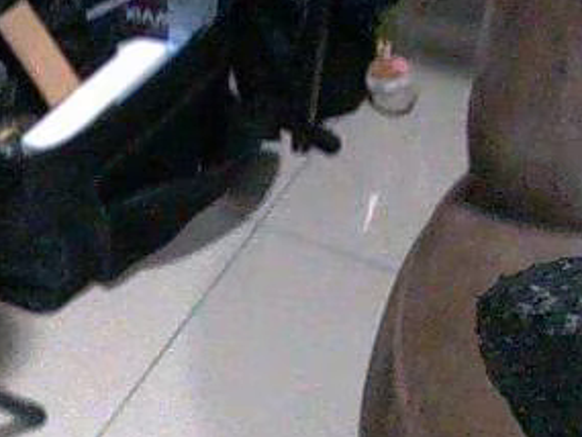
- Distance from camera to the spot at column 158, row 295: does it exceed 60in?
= no
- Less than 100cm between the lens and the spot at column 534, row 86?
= yes
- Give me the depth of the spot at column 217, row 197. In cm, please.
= 104.6
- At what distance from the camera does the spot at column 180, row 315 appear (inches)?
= 38.2
